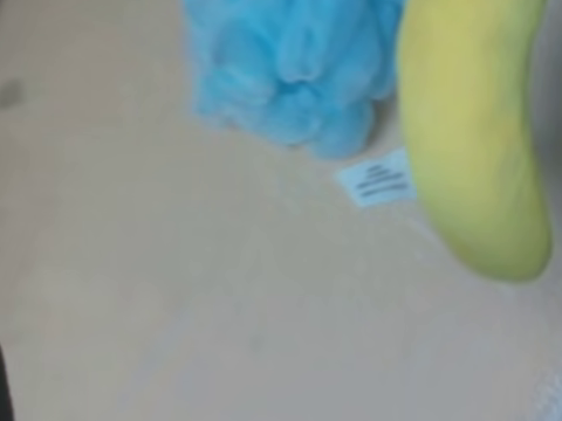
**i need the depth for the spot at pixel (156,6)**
approximately 502 millimeters

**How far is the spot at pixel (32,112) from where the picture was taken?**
approximately 498 millimeters

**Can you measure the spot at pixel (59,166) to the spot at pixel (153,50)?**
approximately 104 millimeters

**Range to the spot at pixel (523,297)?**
approximately 458 millimeters

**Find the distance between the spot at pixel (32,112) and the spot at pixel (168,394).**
approximately 216 millimeters

